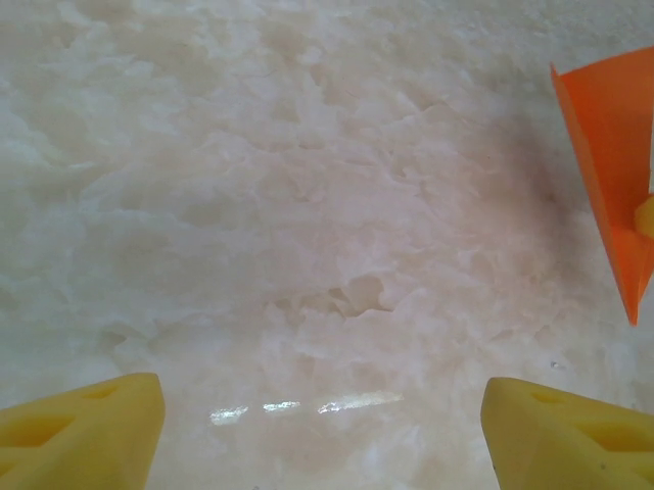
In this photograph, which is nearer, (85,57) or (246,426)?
(246,426)

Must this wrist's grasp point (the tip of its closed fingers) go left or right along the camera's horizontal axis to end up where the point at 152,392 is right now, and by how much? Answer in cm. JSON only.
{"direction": "left", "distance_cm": 3.8}

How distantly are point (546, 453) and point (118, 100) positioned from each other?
0.962ft

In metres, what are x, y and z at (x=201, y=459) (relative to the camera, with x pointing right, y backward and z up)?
(-0.062, -0.207, -0.110)

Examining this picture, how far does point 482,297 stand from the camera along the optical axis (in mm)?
299

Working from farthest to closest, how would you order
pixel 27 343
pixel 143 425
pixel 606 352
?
1. pixel 606 352
2. pixel 27 343
3. pixel 143 425

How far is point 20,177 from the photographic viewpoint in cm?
22.8

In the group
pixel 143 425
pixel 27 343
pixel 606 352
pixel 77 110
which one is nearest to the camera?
pixel 143 425

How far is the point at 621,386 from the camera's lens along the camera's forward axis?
1.015ft

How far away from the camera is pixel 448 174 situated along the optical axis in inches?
13.07

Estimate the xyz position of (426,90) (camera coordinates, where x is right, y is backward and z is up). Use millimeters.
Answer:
(96, -360, 142)

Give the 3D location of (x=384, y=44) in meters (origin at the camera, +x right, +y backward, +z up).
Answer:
(0.059, -0.365, 0.187)

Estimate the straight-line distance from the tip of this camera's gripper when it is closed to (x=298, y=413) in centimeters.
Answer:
15.0

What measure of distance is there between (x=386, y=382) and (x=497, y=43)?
1.233 ft

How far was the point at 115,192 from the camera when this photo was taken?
24.2 cm

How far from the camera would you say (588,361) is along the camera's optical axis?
0.307m

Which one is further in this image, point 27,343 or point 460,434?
point 460,434

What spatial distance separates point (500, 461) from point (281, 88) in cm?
28.9

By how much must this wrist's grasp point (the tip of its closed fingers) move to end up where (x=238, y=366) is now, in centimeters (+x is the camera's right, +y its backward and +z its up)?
(-4.7, -13.5, -3.3)

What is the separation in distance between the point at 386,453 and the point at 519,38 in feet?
1.463

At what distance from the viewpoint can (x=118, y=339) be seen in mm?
215

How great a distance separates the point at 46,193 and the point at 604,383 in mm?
407

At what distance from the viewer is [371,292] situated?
271 millimetres

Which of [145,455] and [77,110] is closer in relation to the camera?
[145,455]

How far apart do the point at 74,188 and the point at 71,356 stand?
0.320 ft

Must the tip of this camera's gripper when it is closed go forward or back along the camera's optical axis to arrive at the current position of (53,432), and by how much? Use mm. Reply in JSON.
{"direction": "back", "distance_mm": 23}

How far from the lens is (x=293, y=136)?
297mm
